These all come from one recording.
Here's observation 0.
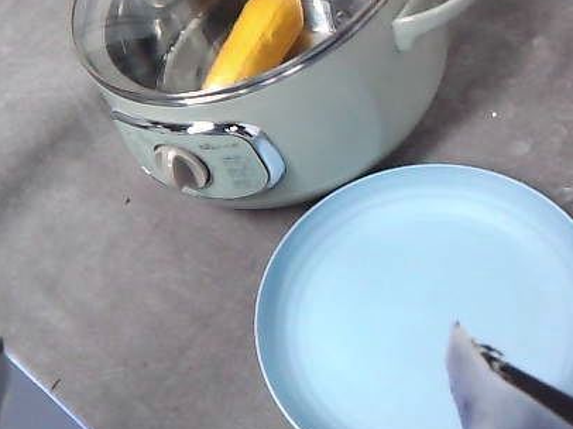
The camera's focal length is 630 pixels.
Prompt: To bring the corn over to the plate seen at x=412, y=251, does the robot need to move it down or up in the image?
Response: down

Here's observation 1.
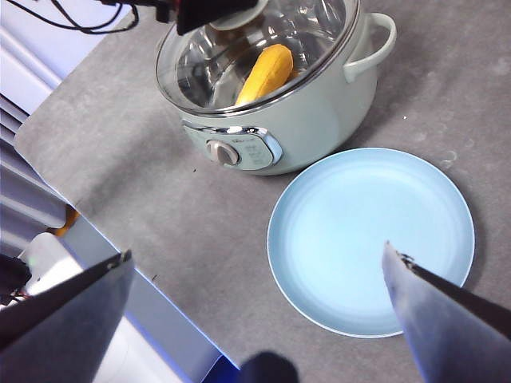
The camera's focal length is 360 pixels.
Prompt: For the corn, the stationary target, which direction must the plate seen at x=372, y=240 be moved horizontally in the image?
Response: left

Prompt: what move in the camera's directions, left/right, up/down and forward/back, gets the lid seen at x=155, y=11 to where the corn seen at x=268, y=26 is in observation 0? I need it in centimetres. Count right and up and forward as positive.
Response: [8.6, -2.4, -4.2]

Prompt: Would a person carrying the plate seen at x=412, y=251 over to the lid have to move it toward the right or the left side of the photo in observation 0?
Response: left

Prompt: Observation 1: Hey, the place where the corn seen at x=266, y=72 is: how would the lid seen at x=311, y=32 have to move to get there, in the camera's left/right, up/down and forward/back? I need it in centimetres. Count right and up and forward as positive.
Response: [-6.0, -6.3, -3.2]

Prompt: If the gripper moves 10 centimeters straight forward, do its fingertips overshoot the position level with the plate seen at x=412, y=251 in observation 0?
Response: Nope

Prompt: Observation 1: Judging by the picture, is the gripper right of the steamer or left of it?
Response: left

